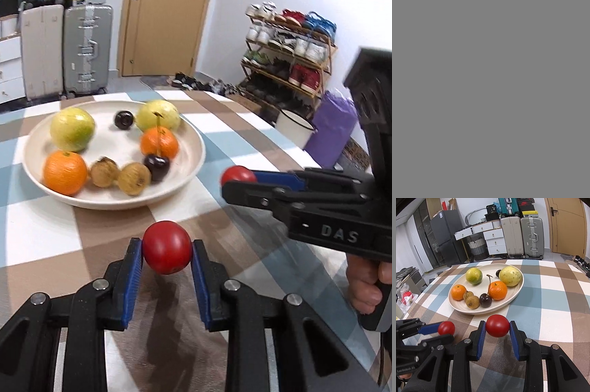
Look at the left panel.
Input: How much more distant from the viewpoint is the cream plate at <189, 174> than the red tomato at <167, 251>, in cm? No need to be exact. Digits only.
Output: 9
Input: What depth would a depth sensor at the camera report for the white bucket at <294, 127>, in cm? No need to be exact. Digits only.
Output: 104
Input: ok so pixel <210, 77> and pixel <76, 37>, which one is further away from the camera in this shot
Output: pixel <210, 77>
